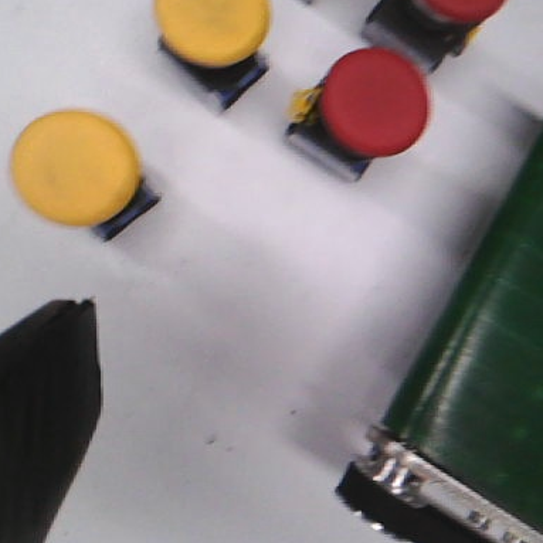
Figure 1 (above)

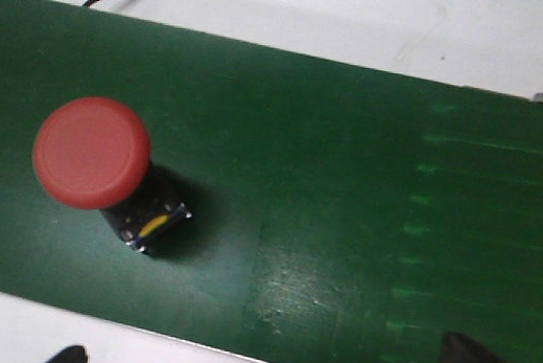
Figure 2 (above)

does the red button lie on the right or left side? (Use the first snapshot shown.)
right
